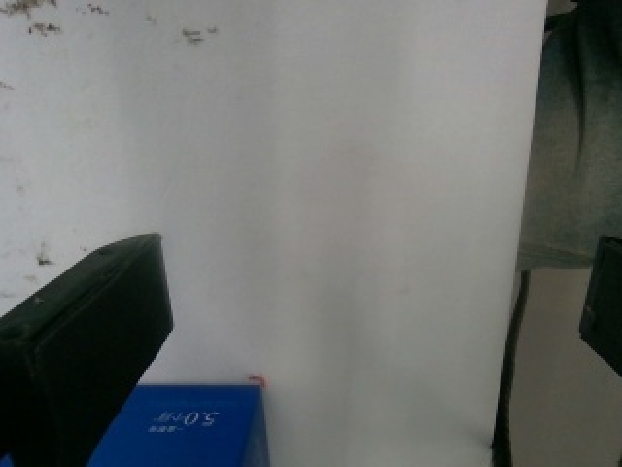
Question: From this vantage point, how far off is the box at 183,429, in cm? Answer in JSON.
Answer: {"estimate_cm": 22.3}

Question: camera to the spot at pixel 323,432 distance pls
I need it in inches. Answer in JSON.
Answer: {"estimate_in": 10.4}

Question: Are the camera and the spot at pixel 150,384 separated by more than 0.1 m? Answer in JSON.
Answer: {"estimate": true}

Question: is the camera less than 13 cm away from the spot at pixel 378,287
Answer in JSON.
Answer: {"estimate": false}

